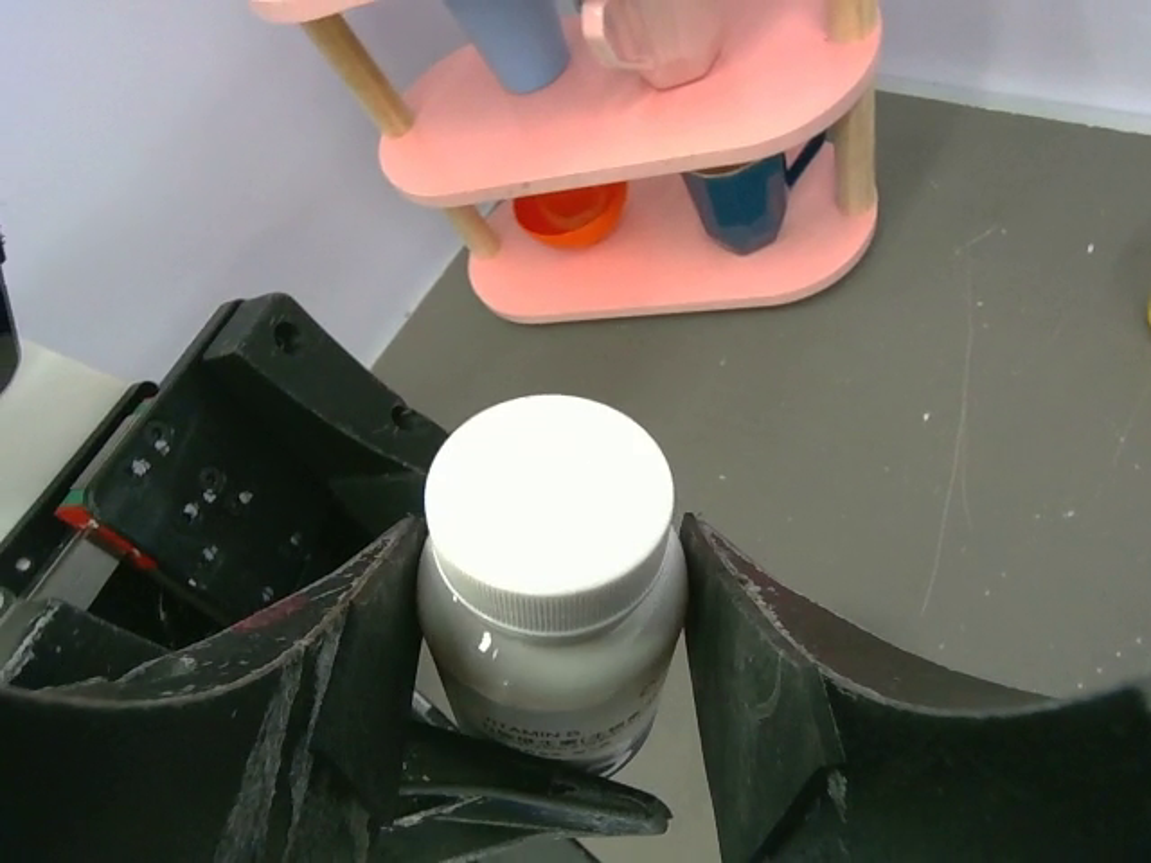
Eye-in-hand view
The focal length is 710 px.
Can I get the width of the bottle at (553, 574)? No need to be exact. 48 mm
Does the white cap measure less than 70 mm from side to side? Yes
